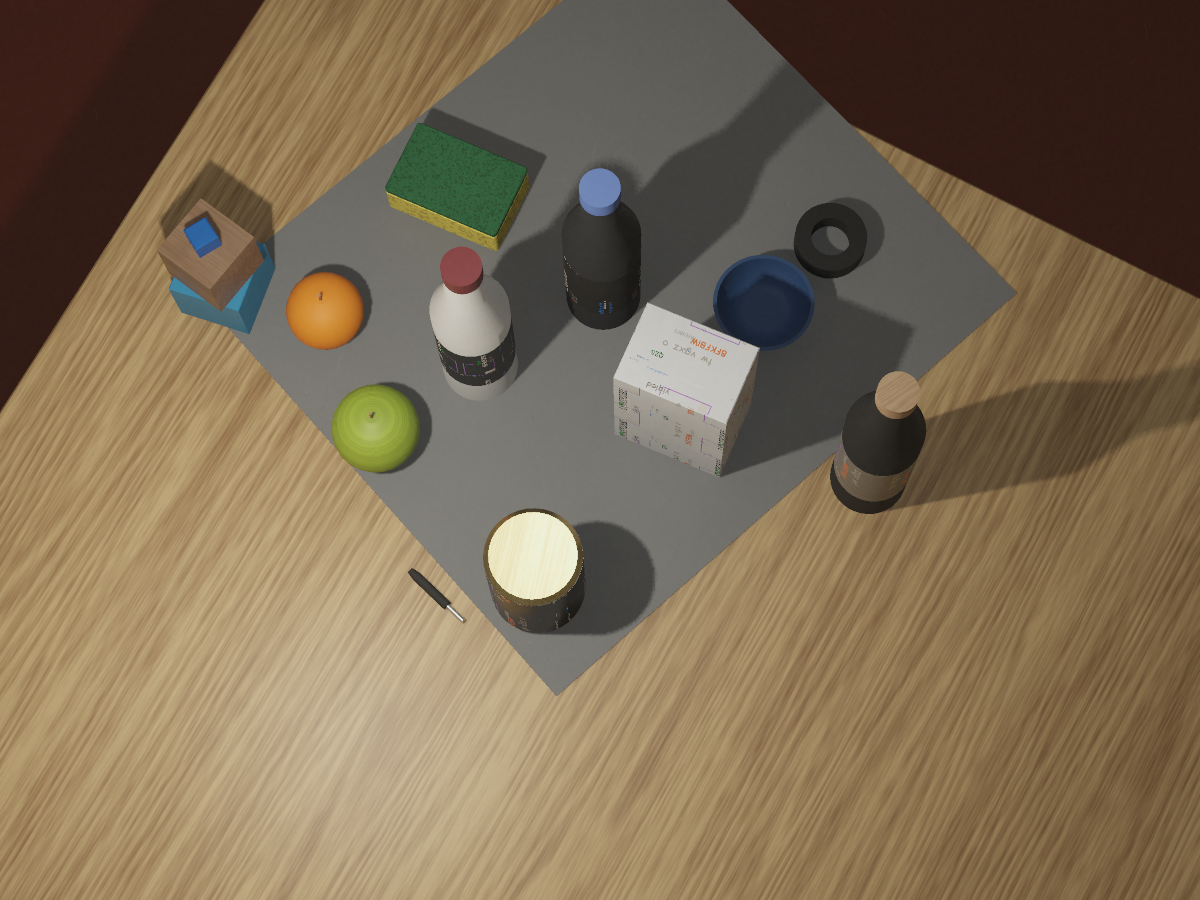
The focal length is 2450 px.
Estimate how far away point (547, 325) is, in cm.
197.2
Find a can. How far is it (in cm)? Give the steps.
Position in the image: (535, 570)
Endpoints: (488, 582), (583, 558)
Size in the image = √((583 − 488)² + (582 − 558)²) = 98 px
Actual size ≈ 7.2 cm
Depth = focal length × actual size ÷ size in the image = 2450 × 7.2 ÷ 98 = 180.0 cm
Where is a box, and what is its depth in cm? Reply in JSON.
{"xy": [684, 389], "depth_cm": 179.7}
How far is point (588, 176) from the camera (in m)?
1.758
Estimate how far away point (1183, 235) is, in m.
2.985
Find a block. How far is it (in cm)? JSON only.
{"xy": [202, 237], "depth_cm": 185.5}
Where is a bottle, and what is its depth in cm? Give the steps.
Position in the image: (602, 254)
Endpoints: (563, 249), (640, 249)
Size in the image = 640 − 563 = 77 px
Actual size ≈ 5.8 cm
Depth = focal length × actual size ÷ size in the image = 2450 × 5.8 ÷ 77 = 184.5 cm
